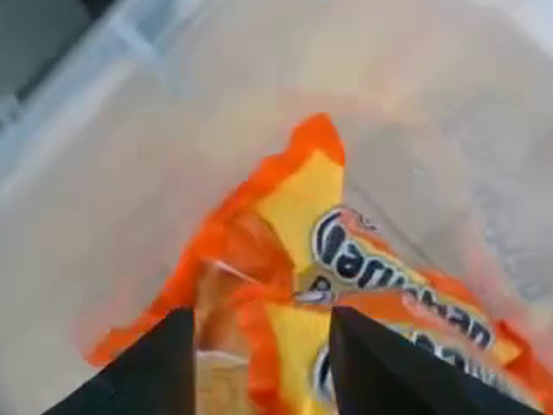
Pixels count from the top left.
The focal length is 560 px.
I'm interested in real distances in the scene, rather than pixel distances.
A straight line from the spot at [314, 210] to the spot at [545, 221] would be 0.106 m long.
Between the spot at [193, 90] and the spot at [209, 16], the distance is 0.033 m.
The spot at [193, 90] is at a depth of 0.241 m.
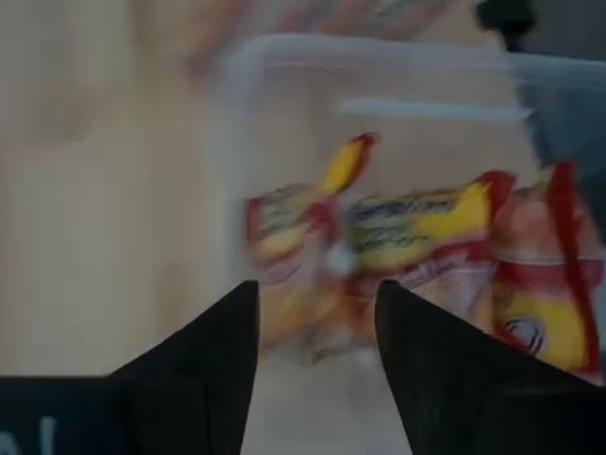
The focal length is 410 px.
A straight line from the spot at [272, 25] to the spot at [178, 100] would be 0.093 m long.
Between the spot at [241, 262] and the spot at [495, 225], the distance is 0.168 m.
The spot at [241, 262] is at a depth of 0.298 m.
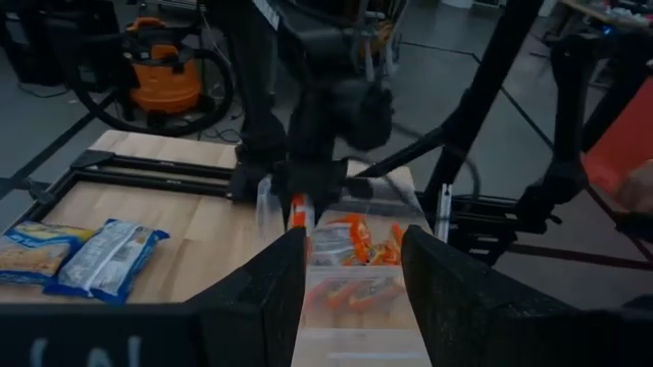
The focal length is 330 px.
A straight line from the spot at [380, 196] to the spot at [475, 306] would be 0.536 m long.
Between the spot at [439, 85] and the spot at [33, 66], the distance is 3.423 m.
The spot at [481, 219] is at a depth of 0.707 m.
